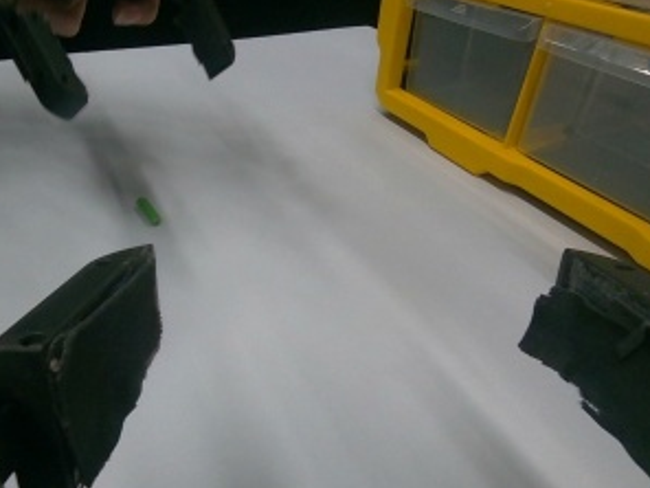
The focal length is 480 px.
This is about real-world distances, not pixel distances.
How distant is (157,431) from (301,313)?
0.272 ft

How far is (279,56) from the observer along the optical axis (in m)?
0.54

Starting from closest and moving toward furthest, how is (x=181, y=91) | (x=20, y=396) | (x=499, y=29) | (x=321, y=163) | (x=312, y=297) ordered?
(x=20, y=396), (x=312, y=297), (x=499, y=29), (x=321, y=163), (x=181, y=91)

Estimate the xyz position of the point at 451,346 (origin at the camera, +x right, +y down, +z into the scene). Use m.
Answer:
(0.057, 0.046, 0.219)

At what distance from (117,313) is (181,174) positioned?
26.2 centimetres

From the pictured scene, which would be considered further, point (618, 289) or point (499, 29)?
point (499, 29)

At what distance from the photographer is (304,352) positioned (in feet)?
0.69

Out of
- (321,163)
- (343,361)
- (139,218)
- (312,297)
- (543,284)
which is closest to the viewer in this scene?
(343,361)

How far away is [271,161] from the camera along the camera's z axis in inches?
13.50

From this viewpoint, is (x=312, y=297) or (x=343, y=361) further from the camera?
(x=312, y=297)

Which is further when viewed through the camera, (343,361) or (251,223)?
(251,223)

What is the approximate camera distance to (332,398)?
0.19 meters

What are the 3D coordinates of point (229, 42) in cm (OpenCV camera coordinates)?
(-5.5, -11.4, 26.9)

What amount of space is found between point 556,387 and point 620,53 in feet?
0.56

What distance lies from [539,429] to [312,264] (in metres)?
0.13

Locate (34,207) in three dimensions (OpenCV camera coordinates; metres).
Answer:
(-0.178, -0.022, 0.283)

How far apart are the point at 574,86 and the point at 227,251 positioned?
22.0 cm

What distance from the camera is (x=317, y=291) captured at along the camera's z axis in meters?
0.24

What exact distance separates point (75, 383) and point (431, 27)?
0.36 metres

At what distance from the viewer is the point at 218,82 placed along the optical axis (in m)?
0.46

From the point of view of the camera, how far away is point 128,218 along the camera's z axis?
279 millimetres

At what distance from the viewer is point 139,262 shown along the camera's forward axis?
8.4cm

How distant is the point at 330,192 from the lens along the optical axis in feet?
1.04
